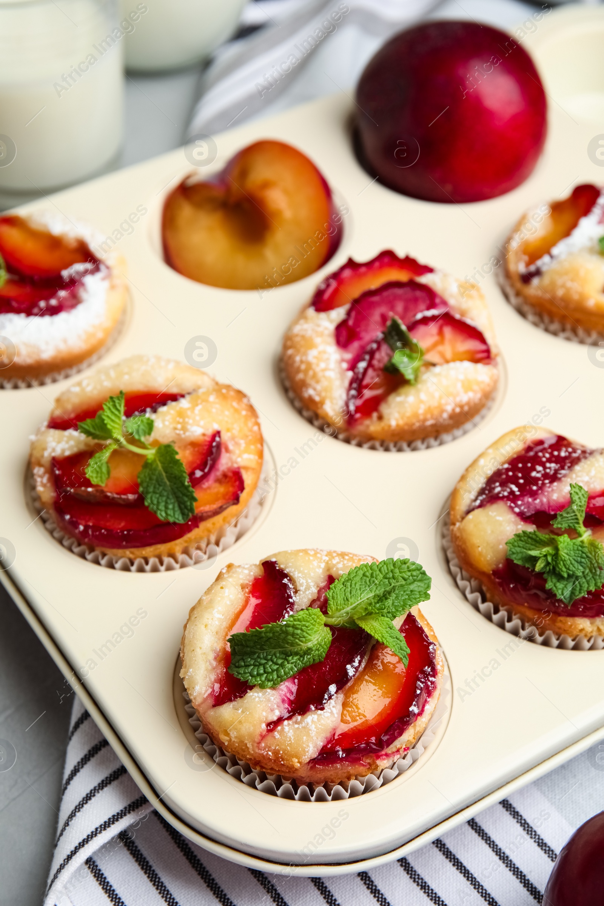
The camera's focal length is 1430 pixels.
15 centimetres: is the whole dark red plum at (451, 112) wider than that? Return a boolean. False
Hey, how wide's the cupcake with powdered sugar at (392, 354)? 6.7 centimetres
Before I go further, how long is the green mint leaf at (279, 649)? 2.7 centimetres
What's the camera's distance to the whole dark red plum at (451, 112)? 50.8 centimetres
